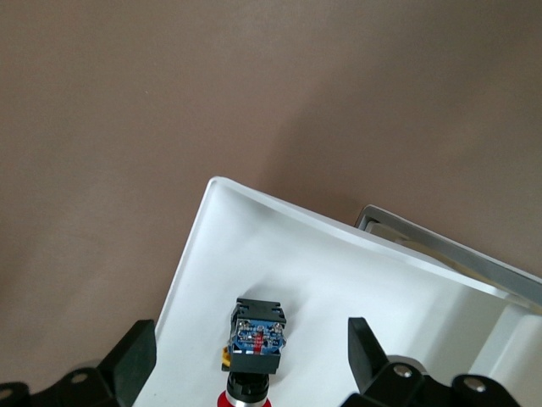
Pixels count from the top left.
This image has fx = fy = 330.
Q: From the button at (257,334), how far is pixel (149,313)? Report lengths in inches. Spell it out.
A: nine inches
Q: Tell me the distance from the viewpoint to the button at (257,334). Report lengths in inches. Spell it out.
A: nine inches
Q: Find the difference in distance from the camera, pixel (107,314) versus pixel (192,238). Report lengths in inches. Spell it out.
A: six inches
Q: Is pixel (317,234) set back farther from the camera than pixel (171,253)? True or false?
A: false
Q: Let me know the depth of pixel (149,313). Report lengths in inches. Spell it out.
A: fifteen inches
